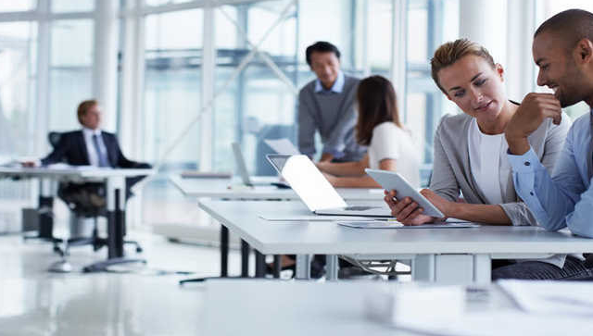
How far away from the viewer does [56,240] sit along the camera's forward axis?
625cm

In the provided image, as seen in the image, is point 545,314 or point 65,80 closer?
point 545,314

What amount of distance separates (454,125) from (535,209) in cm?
67

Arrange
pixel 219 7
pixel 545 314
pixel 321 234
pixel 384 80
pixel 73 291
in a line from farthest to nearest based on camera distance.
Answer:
pixel 219 7 > pixel 73 291 > pixel 384 80 > pixel 321 234 > pixel 545 314

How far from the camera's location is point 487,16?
561 centimetres

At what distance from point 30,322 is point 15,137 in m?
4.80

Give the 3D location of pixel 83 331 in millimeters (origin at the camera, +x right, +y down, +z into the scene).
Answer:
(-1087, 838, 3910)

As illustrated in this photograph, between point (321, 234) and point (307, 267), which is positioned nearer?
point (321, 234)

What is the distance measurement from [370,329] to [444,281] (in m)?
0.83

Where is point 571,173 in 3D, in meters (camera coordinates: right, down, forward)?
(0.75, 0.01, 2.08)

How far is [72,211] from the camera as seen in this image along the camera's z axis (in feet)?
20.7

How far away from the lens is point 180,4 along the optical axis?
8160 millimetres

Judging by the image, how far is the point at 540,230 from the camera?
194 cm

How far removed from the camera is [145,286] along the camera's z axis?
526 cm

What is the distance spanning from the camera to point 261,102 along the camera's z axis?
7688 millimetres

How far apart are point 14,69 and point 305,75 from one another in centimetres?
340

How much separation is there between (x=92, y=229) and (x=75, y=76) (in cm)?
212

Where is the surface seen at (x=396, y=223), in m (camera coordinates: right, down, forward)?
(0.26, 0.15, 2.00)

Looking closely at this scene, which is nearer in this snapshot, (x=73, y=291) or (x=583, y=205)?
(x=583, y=205)

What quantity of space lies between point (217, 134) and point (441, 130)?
563cm

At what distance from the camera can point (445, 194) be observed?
8.36ft

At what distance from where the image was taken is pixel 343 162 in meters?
4.60

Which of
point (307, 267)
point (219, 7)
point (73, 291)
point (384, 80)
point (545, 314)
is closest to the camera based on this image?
point (545, 314)
